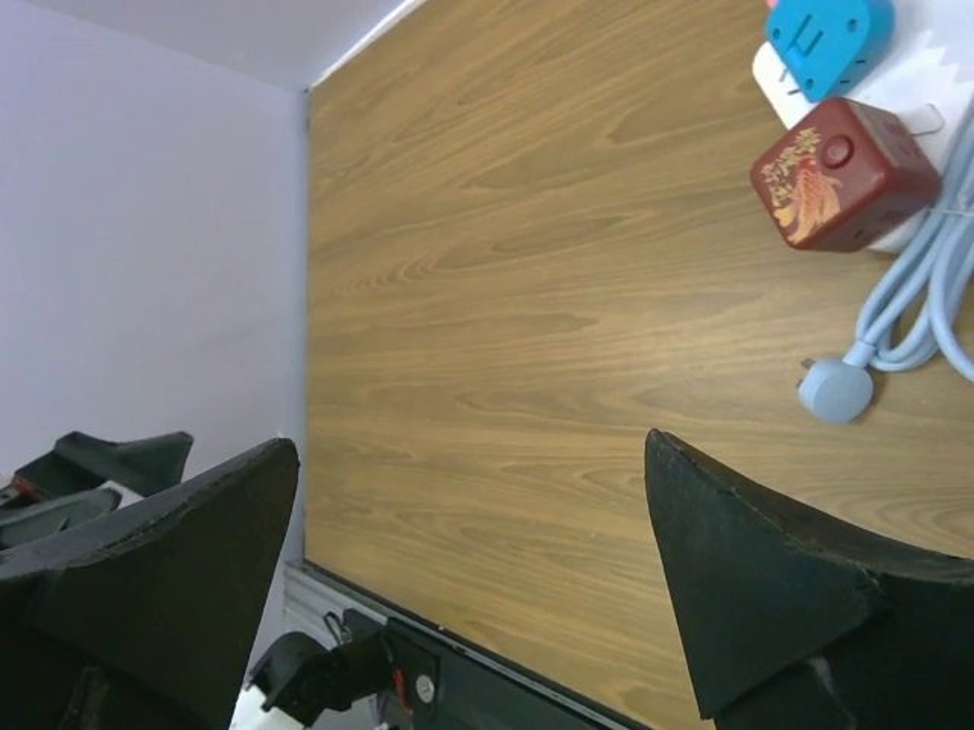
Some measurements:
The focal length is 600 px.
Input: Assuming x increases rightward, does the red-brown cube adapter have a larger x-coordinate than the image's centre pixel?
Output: yes
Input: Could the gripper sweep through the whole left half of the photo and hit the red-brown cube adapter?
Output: no
